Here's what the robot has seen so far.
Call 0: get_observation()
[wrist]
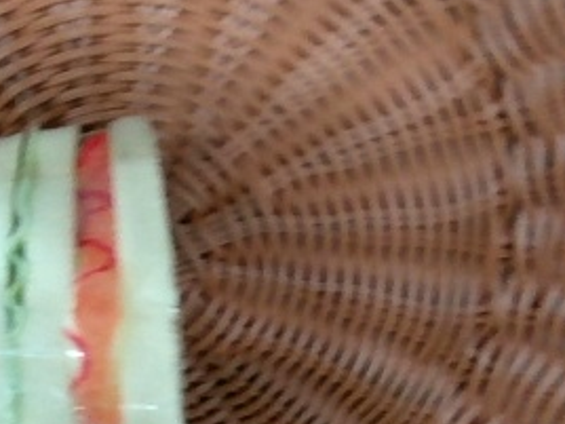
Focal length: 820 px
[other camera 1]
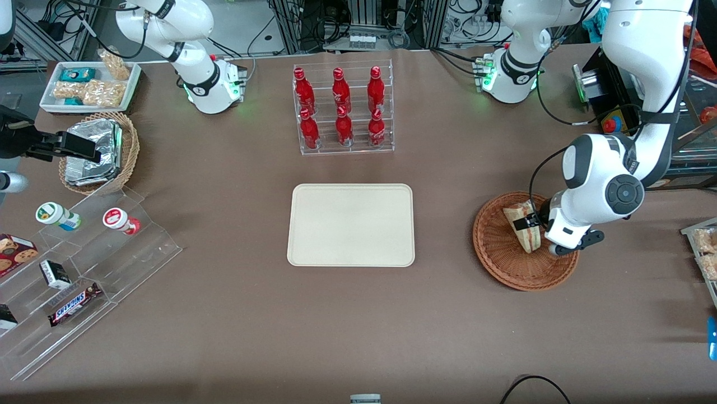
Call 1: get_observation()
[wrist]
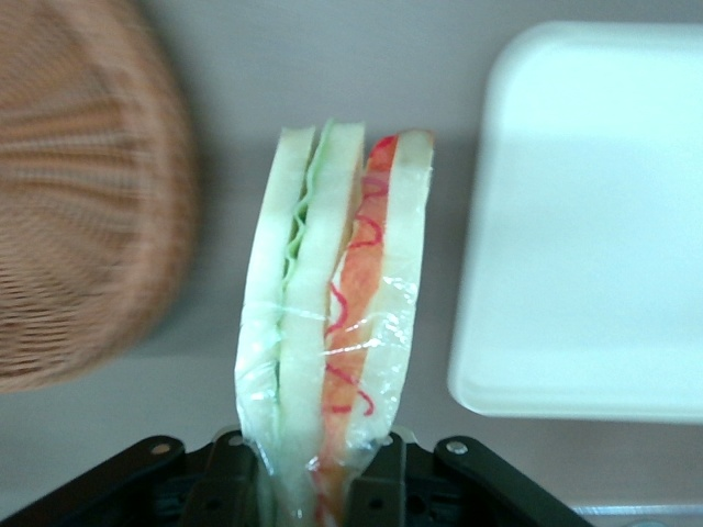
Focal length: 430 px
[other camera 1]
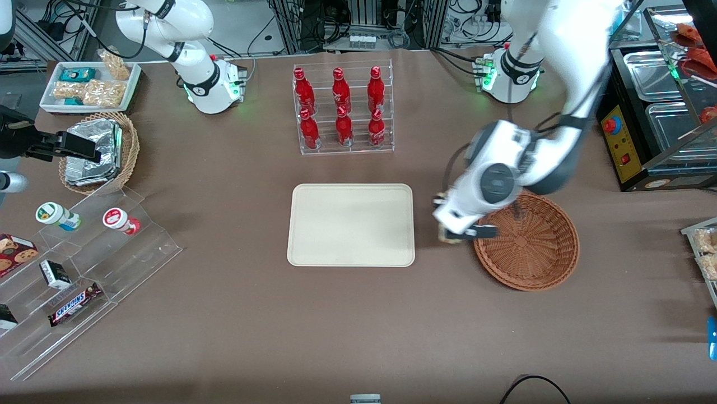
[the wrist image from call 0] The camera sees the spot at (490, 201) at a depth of 24.6 centimeters.
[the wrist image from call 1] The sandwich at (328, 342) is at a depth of 11.0 centimeters.
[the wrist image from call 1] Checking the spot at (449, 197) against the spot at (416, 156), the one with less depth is the spot at (416, 156).
